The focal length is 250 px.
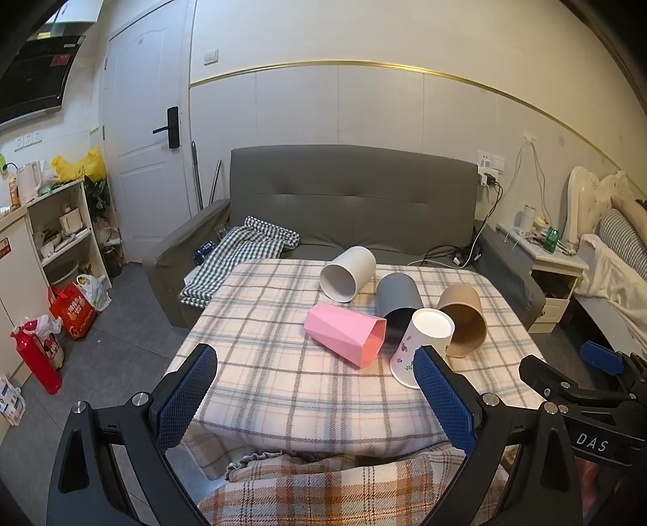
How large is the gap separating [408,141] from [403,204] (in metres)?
0.313

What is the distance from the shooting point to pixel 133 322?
1.071 metres

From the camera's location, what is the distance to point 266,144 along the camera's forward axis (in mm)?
1069

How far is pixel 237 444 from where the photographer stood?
0.237 metres

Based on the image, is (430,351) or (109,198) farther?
(109,198)

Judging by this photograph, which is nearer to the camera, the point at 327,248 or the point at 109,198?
the point at 327,248

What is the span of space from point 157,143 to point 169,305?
103.7cm

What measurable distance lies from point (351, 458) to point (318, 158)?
1044mm

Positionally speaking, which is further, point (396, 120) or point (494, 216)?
point (494, 216)

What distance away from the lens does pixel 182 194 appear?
1271 millimetres

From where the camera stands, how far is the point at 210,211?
1.068m

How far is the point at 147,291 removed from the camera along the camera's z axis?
131.2cm

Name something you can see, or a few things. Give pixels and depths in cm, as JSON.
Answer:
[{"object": "counter", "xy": [259, 364], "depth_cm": 30.5}]

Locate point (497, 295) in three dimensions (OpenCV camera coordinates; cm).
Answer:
(39.8, 3.9, 43.4)

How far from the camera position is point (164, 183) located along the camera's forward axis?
4.097 feet

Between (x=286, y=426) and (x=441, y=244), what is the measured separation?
1.033 m

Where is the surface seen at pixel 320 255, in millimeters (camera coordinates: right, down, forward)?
(26, -93, 1033)

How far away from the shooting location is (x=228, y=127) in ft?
3.418
